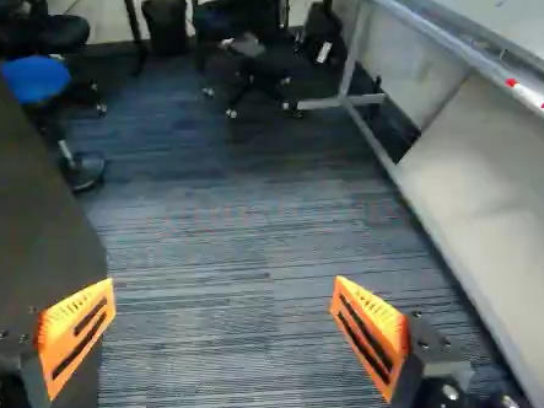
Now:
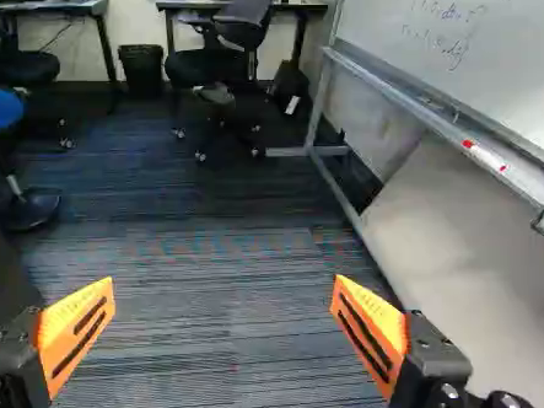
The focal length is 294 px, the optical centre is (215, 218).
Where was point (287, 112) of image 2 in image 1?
[319, 60]
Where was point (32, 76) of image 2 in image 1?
[64, 42]
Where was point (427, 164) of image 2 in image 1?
[468, 105]
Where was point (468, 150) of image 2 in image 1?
[511, 89]
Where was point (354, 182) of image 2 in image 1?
[390, 131]
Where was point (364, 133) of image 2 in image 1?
[402, 78]
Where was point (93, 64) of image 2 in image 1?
[118, 23]
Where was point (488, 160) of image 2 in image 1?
[530, 98]
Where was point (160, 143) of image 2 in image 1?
[190, 101]
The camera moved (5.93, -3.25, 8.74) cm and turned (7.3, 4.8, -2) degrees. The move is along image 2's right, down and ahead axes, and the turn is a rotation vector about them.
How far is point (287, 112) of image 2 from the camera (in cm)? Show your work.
In image 1: (319, 60)
Lens distortion: small
Corrected for the turn = (319, 60) rotated by (-7.3, -4.8, 2) degrees = (291, 112)
Shift in x = 291 - 287 = 4 px, too small to triangulate
Depth by eye ≈ 242.2 cm
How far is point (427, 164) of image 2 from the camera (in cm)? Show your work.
In image 1: (468, 105)
Lens distortion: small
Corrected for the turn = (468, 105) rotated by (-7.3, -4.8, 2) degrees = (423, 159)
Shift in y = 159 - 164 = -5 px, too small to triangulate
Depth by eye ≈ 109.6 cm
